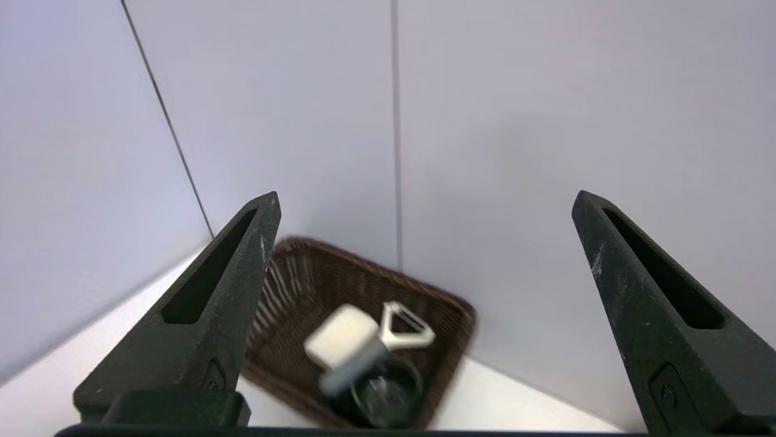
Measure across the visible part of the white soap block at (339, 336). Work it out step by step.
Real size ≈ 9.1 cm
Opposite edges: (312, 359), (366, 314)
Size in the image = sqrt((366 - 312)^2 + (359 - 314)^2) = 70 px
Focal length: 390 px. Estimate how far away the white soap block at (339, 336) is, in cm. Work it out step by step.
Distance from the camera = focal length * real size / size in the image = 390 * 9.1 / 70 = 50.7 cm
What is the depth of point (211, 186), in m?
0.643
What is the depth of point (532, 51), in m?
0.286
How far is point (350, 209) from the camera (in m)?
0.493
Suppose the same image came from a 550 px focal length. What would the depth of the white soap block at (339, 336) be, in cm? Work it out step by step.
Distance from the camera = focal length * real size / size in the image = 550 * 9.1 / 70 = 71.5 cm
